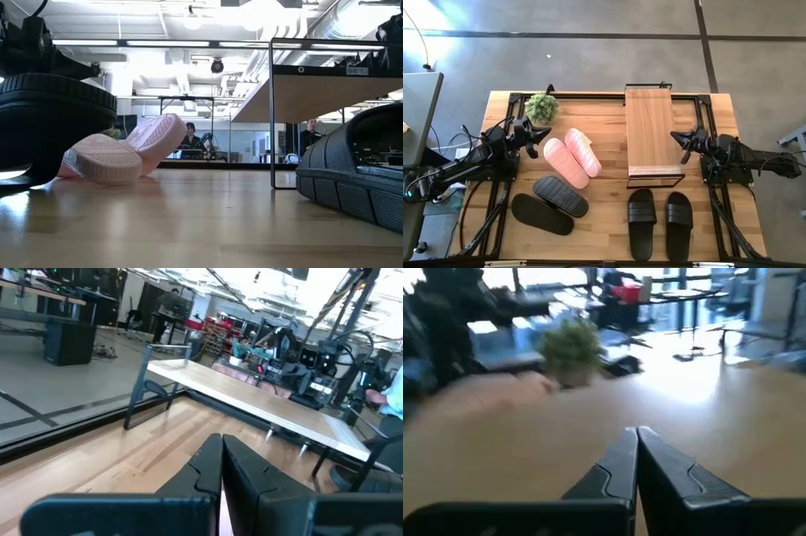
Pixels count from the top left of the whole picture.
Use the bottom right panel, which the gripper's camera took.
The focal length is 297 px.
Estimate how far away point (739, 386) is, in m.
0.265
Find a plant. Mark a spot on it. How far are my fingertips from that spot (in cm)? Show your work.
Where the fingertips would meet: pixel (639, 437), depth ≈ 10.9 cm
Plant: pixel (569, 351), depth ≈ 60.0 cm
Ahead = object depth - fingertip depth = 60.0 - 10.9 = 49.1 cm
Right of the fingertips ≈ -9.5 cm
Down from the fingertips ≈ -9.2 cm
Total distance = √(ahead² + right² + down²) = √(49.1² + (-9.5)² + (-9.2)²) = 50.8 cm
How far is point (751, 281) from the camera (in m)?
3.650
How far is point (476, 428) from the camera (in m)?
0.213
